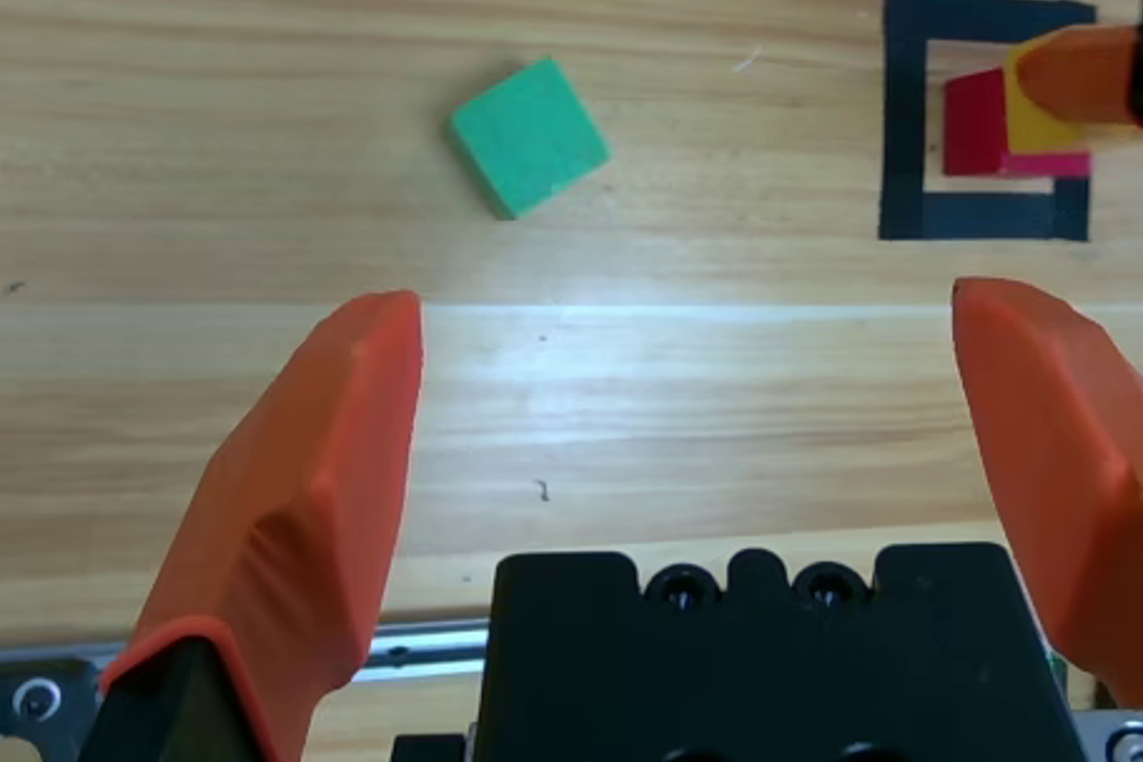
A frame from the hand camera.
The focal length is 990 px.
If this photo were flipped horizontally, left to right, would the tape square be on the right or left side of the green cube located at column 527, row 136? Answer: left
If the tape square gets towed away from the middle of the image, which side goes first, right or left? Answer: right
